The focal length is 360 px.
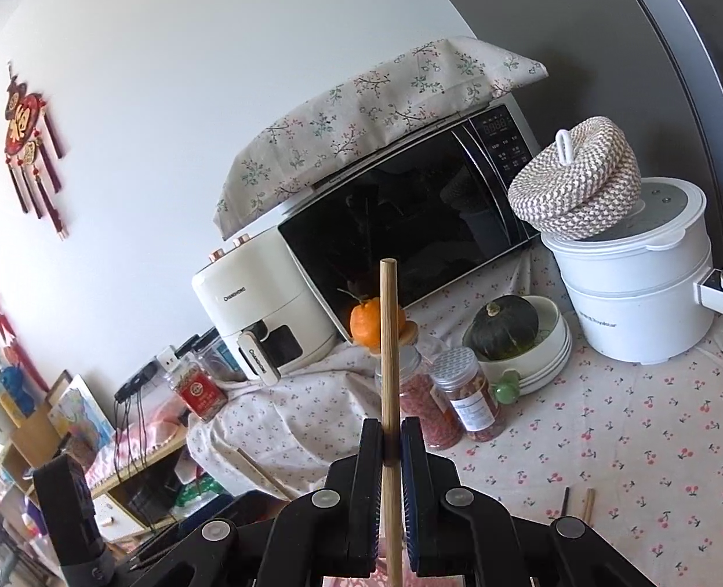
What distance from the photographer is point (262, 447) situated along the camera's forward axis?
2.305 feet

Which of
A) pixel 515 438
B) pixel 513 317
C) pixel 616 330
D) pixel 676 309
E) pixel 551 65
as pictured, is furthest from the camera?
pixel 551 65

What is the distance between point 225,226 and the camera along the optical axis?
0.519 meters

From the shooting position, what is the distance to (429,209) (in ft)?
1.887

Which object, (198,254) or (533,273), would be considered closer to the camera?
(533,273)

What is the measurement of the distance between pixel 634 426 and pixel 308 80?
0.974m

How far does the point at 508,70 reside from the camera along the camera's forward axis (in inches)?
17.85

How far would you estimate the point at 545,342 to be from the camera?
39.9cm

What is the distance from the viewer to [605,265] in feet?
1.023

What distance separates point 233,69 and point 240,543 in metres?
1.047

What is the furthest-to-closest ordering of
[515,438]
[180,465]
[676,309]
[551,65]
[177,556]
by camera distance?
1. [180,465]
2. [551,65]
3. [515,438]
4. [676,309]
5. [177,556]

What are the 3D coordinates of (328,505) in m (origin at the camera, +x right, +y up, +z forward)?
(-0.008, -0.048, 0.071)

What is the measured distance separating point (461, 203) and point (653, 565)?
56.5 centimetres

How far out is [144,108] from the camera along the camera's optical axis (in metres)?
0.811

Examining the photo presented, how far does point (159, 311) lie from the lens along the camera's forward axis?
0.977 m

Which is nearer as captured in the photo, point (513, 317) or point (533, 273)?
point (513, 317)

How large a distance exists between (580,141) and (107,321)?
4.316 feet

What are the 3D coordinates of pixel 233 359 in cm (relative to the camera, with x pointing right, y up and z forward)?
(-30.8, -15.1, 81.0)

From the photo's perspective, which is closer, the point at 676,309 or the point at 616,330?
the point at 676,309

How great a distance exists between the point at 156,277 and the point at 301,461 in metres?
0.688

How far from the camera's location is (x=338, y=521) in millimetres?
70

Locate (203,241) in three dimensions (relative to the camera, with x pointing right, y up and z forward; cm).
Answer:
(-44.1, 15.2, 92.5)

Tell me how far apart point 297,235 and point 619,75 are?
603 millimetres
